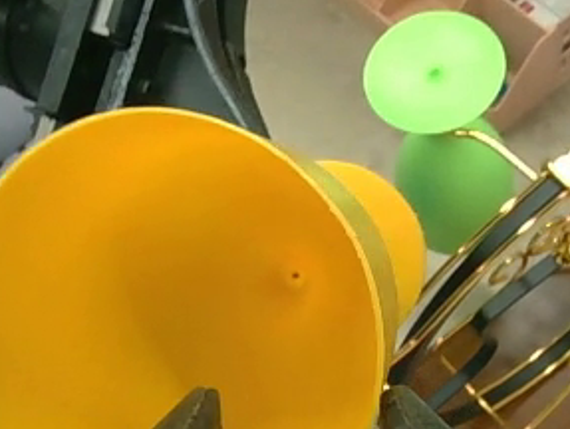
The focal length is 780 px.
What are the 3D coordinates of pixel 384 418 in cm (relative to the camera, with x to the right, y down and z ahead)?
(1.7, 3.5, 13.0)

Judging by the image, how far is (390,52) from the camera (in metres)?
0.440

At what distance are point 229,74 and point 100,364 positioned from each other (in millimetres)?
158

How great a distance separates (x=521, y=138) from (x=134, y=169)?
60.3 cm

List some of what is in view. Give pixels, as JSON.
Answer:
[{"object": "yellow wine glass", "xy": [161, 306]}, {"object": "green glass", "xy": [437, 72]}]

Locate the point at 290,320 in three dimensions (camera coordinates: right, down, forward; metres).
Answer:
(0.002, 0.027, 0.194)

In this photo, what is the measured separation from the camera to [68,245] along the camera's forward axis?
164mm

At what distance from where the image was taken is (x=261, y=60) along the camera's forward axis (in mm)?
823

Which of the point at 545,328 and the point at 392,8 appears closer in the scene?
the point at 545,328

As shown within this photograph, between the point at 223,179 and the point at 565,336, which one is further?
the point at 565,336

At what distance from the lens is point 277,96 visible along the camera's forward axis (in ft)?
2.611

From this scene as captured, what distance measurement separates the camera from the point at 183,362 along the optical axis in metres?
0.189

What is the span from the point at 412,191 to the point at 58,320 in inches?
14.27

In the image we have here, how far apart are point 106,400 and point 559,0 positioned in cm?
66.3

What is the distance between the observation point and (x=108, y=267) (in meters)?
0.174

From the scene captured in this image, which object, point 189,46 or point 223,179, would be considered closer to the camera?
point 223,179

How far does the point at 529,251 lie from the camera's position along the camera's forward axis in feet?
1.357

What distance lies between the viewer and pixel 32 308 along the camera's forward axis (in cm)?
16.1
